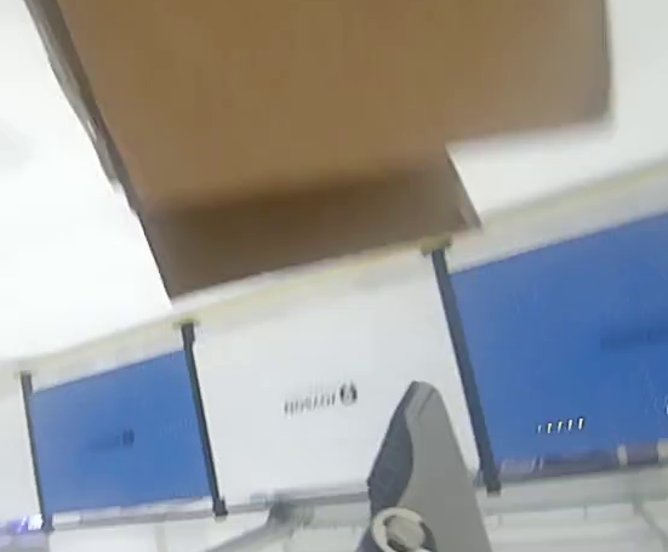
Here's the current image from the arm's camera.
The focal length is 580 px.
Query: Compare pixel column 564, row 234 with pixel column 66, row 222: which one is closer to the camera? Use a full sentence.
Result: Between pixel column 564, row 234 and pixel column 66, row 222, the one that comes first in depth is pixel column 66, row 222.
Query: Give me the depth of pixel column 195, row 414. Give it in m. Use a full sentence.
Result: The range from the camera to pixel column 195, row 414 is 3.42 m.
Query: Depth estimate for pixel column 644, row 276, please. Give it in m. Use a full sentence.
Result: The camera depth at pixel column 644, row 276 is 2.93 m.
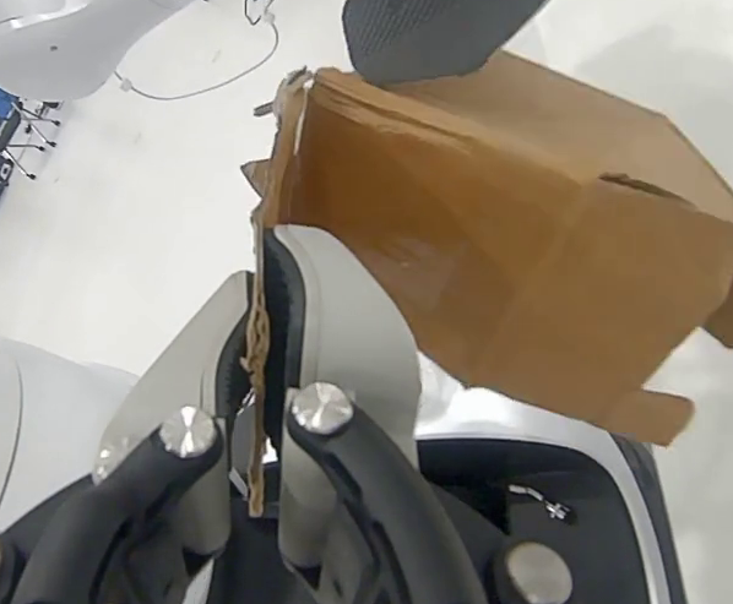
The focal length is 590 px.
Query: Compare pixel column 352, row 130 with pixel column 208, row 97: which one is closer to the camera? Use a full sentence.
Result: Between pixel column 352, row 130 and pixel column 208, row 97, the one that comes first in depth is pixel column 352, row 130.
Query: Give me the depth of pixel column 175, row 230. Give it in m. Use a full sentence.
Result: The range from the camera to pixel column 175, row 230 is 2.43 m.
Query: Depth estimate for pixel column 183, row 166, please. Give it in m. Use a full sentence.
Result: The camera depth at pixel column 183, row 166 is 2.66 m.
